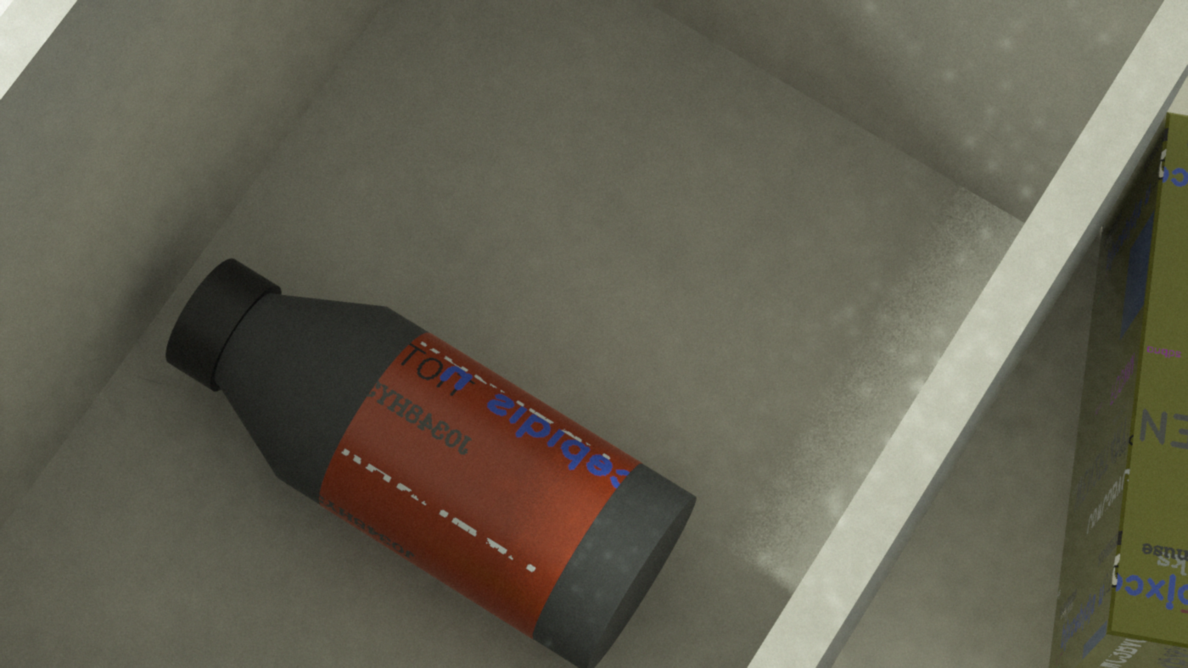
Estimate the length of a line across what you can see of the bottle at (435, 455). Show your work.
Real size ≈ 12.9 cm
Endpoints: (188, 302), (649, 589)
Apparent size = √((649 - 188)² + (589 - 302)²) = 543 px
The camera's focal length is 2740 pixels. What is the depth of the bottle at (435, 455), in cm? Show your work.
Depth = focal length × real size / apparent size = 2740 × 12.9 / 543 = 65.1 cm
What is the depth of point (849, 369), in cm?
69.1
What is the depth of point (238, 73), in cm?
64.6
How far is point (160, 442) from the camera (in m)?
0.680
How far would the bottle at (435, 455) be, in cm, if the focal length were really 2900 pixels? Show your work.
Depth = focal length × real size / apparent size = 2900 × 12.9 / 543 = 68.9 cm
